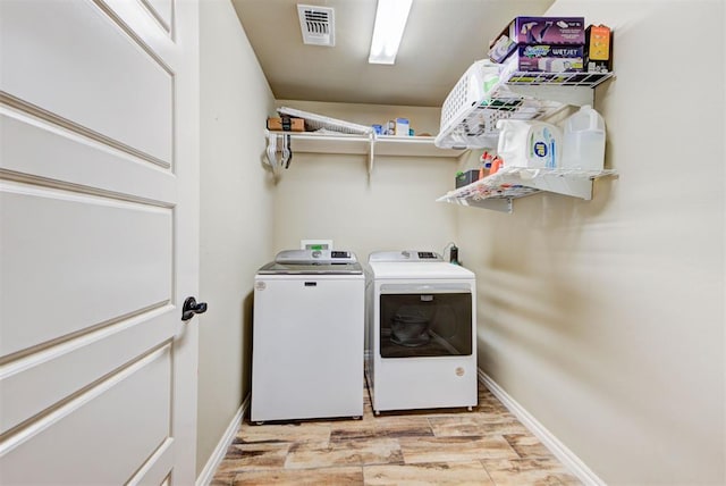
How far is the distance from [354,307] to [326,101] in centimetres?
192

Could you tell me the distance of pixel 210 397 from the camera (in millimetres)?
1383

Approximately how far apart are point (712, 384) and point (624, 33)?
1.33 meters

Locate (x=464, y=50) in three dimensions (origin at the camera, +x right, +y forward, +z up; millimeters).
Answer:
(687, 1932, 1302)

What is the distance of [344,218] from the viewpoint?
2723 millimetres

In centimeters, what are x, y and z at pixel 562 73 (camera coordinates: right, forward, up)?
(81, 117, 69)

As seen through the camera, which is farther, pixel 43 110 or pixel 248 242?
pixel 248 242

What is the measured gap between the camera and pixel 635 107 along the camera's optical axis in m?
1.13

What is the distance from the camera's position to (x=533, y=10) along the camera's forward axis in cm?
161

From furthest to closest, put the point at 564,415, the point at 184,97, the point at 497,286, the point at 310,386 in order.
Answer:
the point at 497,286 > the point at 310,386 > the point at 564,415 > the point at 184,97

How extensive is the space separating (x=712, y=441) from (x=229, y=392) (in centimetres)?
203

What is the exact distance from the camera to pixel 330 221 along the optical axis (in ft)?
8.90

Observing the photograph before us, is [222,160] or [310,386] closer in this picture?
[222,160]

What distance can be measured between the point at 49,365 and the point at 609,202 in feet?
5.92

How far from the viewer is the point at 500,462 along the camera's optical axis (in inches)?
59.2

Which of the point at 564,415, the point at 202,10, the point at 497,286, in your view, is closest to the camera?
the point at 202,10

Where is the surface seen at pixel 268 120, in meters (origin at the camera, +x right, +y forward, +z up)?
(-0.75, 2.27, 0.97)

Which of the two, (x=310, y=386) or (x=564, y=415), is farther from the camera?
(x=310, y=386)

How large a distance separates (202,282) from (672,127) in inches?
75.5

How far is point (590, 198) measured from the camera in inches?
51.6

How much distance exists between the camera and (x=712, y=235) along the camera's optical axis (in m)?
0.89

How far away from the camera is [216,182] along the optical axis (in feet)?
4.65

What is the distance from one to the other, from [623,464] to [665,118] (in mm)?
1375
